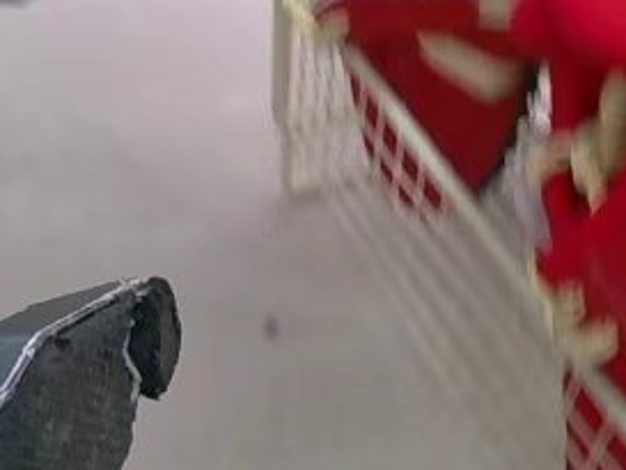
- distance from camera to the surface at x=381, y=56?
- The camera is 28.6 centimetres from the surface at x=381, y=56.
- Can you estimate how far the surface at x=512, y=111 is from the surface at x=473, y=67?
- Estimated: 2.1 centimetres.
- Is the surface at x=473, y=67 further away from the camera than the surface at x=574, y=432?
- Yes.
- Find the distance between the surface at x=397, y=143 and the camera.
- 30.0 centimetres from the camera.
